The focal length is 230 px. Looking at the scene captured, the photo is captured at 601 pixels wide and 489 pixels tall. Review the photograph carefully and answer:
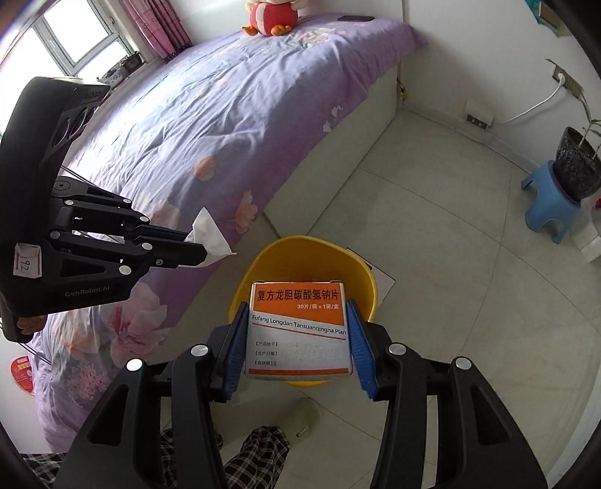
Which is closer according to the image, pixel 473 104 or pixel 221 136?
pixel 221 136

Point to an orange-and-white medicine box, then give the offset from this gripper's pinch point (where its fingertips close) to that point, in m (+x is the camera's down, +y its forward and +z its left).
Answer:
(299, 331), offset (0.002, -0.027, 0.002)

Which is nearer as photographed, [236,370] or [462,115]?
[236,370]

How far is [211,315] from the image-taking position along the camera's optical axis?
0.583 meters

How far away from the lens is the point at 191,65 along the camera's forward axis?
0.925 meters

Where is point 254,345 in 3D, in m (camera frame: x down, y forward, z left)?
(0.045, 0.098, 0.021)

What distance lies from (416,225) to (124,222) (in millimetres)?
797

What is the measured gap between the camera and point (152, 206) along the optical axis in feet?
1.119

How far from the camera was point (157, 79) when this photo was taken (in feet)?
3.562

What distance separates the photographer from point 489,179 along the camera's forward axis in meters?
0.717

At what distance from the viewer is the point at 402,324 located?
615mm

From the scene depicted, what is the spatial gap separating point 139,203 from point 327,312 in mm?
439

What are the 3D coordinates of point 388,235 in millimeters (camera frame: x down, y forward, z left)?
(-42, 737, -297)

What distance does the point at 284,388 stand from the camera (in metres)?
0.615

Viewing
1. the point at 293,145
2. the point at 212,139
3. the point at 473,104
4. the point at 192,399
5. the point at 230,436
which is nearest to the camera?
the point at 192,399

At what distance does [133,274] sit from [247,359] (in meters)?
0.074

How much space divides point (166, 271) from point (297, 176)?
403 millimetres

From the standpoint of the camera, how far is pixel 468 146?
80.3cm
